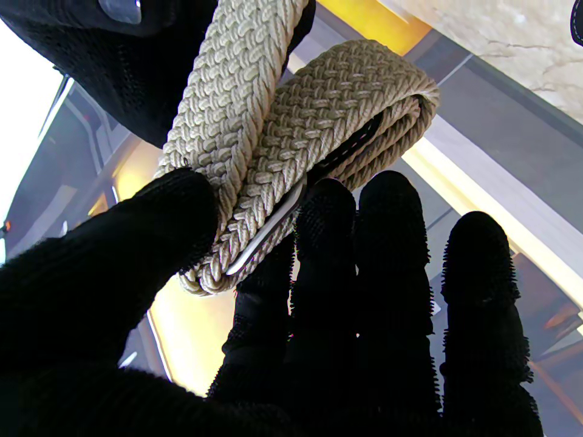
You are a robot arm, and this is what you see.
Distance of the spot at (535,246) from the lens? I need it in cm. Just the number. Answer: 32
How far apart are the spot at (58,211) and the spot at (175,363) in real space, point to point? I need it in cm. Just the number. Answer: 62
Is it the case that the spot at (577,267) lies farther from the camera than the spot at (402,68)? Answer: yep
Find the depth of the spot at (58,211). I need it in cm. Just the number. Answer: 92
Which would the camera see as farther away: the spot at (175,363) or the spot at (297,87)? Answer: spot at (175,363)
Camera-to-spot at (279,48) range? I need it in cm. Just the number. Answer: 9
